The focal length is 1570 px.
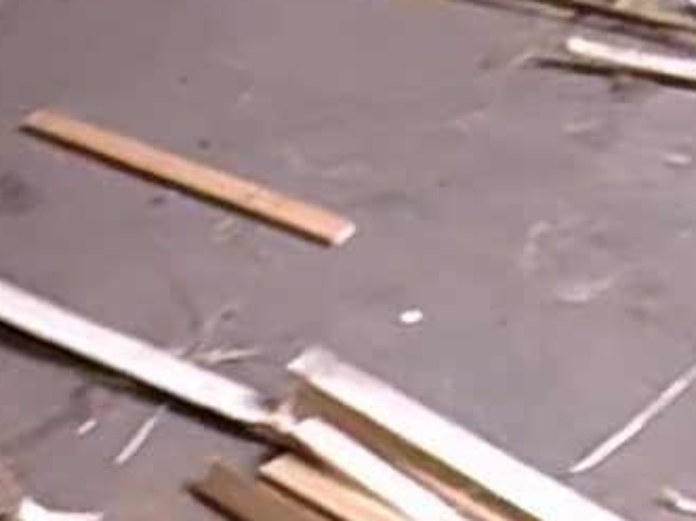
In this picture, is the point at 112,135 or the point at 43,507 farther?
the point at 112,135

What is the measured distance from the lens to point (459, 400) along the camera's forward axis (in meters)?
0.994

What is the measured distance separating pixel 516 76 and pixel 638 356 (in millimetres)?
342

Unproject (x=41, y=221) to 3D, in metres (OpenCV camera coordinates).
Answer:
(-0.224, -0.028, 1.145)

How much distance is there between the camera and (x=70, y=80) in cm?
130.4

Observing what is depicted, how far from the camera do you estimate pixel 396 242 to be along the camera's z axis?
112.8 centimetres

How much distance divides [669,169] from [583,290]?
160mm

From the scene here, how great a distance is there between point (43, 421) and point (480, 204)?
37.1 cm

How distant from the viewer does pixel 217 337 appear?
1.051 metres

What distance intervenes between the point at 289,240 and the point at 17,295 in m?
0.197

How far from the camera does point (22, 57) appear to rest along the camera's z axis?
1.344 meters

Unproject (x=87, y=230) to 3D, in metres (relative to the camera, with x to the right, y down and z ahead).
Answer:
(-0.189, -0.022, 1.136)

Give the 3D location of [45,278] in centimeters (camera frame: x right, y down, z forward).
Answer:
(-21.1, 1.3, 109.2)

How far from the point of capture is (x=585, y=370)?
1.022m

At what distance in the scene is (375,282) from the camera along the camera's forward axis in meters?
1.097

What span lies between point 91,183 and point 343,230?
0.203 meters

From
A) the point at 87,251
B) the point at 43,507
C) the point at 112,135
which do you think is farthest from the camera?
the point at 112,135

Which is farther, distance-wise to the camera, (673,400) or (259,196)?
(259,196)

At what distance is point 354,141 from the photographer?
4.018ft

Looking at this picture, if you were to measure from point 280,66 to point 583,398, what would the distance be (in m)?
0.438

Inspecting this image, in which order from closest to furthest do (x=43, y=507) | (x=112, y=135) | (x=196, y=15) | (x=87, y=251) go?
1. (x=43, y=507)
2. (x=87, y=251)
3. (x=112, y=135)
4. (x=196, y=15)

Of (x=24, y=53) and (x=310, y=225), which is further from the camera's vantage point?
(x=24, y=53)

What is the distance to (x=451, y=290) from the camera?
3.546 ft
